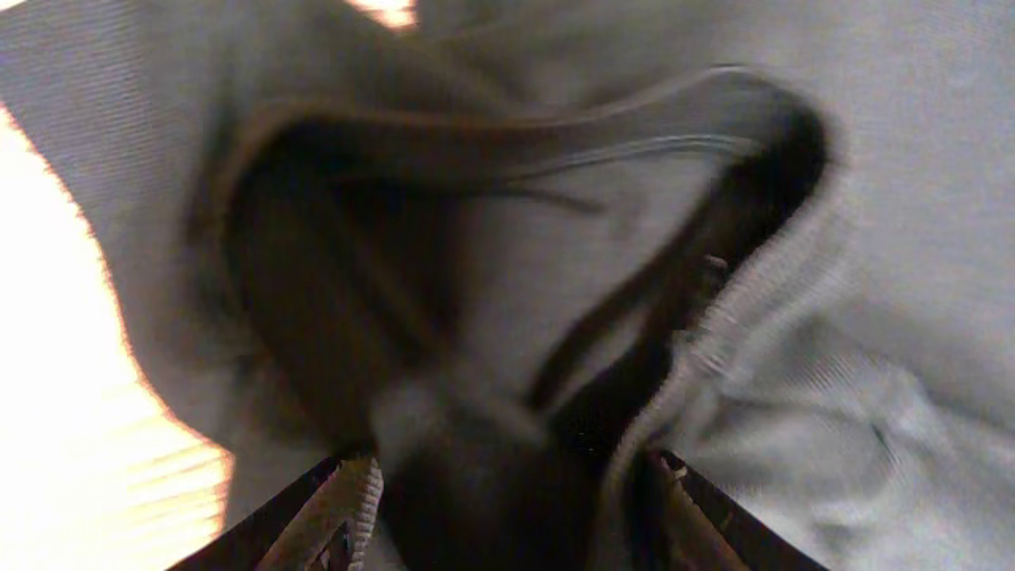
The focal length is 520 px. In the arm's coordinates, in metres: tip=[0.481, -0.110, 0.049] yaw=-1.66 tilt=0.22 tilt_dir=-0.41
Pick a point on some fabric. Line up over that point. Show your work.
Fabric: pixel (777, 387)
Where the gripper would land: (497, 394)
Gap right in the image ~ 0.072 m
Gap up in the image ~ -0.001 m
Image right, in the arm's axes = (cos(yaw), sin(yaw)) = (cos(-1.66), sin(-1.66)) = (-0.089, -0.996)
Image up, in the arm's axes = (-sin(yaw), cos(yaw)) = (0.996, -0.089)
Move = gap right * image right + gap up * image up = 0.072 * (-0.089, -0.996) + (-0.001) * (0.996, -0.089) = (-0.007, -0.072) m
Target = tip + move = (0.481, -0.110) + (-0.007, -0.072) = (0.474, -0.182) m
Length of the move = sqrt((-0.007)**2 + (-0.072)**2) = 0.072 m
Lined up before the move (within 0.02 m)? 0.072 >= 0.02, so no
